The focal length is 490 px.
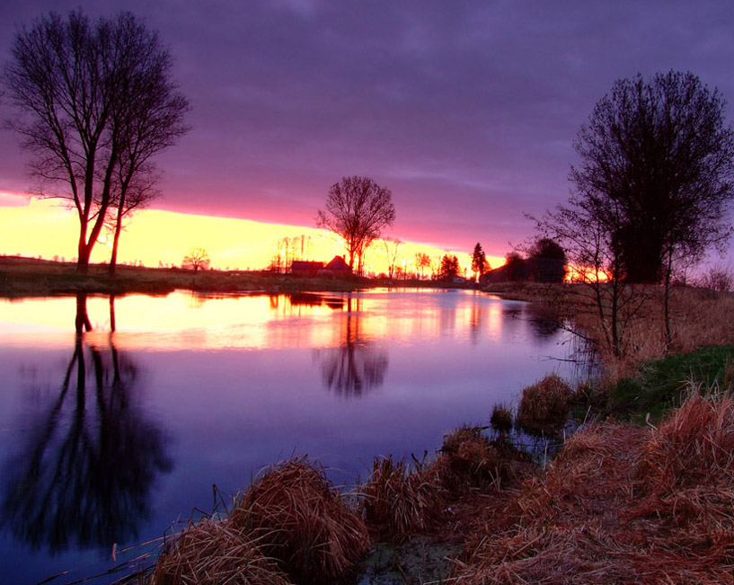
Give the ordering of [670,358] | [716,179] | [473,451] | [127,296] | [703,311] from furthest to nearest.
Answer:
[127,296]
[703,311]
[716,179]
[670,358]
[473,451]

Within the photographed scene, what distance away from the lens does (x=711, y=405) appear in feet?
13.7

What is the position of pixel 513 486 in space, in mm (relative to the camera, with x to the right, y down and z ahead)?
(1384, 1834, 4623)

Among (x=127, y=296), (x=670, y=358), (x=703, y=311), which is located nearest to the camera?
(x=670, y=358)

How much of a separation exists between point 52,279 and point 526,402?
75.2 feet

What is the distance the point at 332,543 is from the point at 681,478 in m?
2.54

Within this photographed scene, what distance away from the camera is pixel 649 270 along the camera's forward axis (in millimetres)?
12750

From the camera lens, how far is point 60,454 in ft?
17.0

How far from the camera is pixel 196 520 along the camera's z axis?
13.1ft

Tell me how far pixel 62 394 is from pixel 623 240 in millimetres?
11004

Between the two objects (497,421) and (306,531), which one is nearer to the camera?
(306,531)

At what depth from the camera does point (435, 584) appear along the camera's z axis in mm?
3064

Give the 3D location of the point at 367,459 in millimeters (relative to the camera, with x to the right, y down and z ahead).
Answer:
(1, 1843, 5394)

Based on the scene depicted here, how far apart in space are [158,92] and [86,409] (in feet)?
68.0

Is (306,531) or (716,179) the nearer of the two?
(306,531)

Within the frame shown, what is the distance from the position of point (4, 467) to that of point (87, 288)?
2058 centimetres

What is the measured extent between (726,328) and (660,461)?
11.0 metres

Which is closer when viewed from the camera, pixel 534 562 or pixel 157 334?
pixel 534 562

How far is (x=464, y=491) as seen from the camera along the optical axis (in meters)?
4.53

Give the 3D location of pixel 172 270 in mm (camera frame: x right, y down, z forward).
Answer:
(-20132, -2218, 50584)

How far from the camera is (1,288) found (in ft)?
65.9

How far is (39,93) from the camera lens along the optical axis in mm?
20453

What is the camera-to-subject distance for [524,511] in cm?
362
